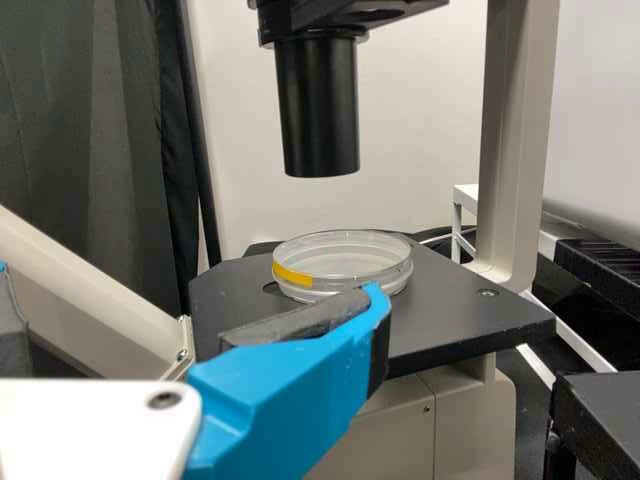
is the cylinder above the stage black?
Yes, the cylinder hanging over the stage is black.
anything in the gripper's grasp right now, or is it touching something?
Possibly touching the clear round dish
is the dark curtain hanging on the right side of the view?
No, it's on the left
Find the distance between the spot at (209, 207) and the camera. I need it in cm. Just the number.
97.1
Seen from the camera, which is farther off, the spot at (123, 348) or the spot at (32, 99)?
spot at (32, 99)
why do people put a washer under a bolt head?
It spreads the clamping load and protects the surface underneath.
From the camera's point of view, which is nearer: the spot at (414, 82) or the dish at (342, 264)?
dish at (342, 264)
